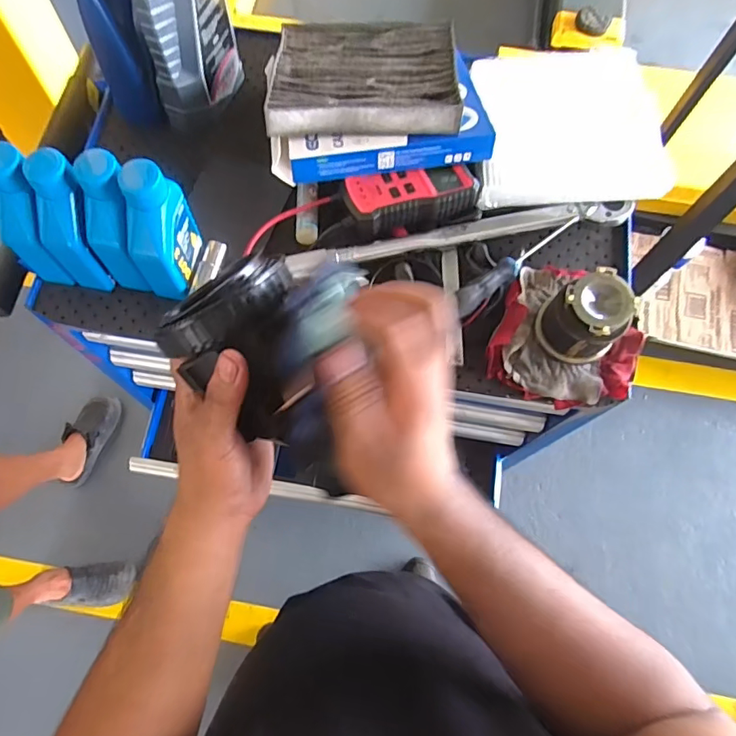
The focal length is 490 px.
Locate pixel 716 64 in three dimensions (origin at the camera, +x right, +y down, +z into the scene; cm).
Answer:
(82.9, -71.6, 134.1)

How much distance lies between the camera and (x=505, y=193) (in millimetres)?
611

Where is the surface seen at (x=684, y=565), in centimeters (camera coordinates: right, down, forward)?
(89.5, 57.3, 142.6)

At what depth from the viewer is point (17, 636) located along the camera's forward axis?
4.722ft

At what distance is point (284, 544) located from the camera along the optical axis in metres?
0.82

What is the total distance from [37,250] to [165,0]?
29.8 centimetres

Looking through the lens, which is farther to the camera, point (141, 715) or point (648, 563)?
point (648, 563)

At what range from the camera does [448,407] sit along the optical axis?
1.037 feet

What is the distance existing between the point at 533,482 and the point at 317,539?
0.86 metres

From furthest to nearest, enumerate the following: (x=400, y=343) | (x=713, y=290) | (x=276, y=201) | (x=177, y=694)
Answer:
(x=713, y=290) > (x=276, y=201) > (x=177, y=694) > (x=400, y=343)

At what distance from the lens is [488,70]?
705mm

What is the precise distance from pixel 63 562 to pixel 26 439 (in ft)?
1.96

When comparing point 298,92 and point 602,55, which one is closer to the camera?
point 298,92

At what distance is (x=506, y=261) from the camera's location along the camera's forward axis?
1.852 ft

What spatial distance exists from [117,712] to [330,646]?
0.18 metres

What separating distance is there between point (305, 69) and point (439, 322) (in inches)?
18.60

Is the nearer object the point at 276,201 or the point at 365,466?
the point at 365,466

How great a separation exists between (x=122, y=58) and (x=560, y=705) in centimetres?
77.0

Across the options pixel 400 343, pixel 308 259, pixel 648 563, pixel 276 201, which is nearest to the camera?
pixel 400 343

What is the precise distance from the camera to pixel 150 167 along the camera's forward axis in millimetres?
474

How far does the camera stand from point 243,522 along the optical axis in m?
0.34

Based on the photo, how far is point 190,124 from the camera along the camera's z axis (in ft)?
2.22

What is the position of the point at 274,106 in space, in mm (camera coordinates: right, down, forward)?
(-105, -277, 560)
